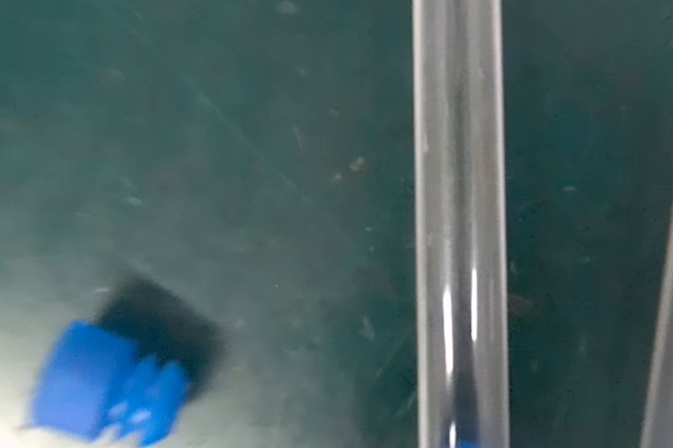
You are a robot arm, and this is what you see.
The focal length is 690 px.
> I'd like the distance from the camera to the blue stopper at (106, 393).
The blue stopper at (106, 393) sits about 11.1 centimeters away.
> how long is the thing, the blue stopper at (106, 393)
2.2 centimeters or so.
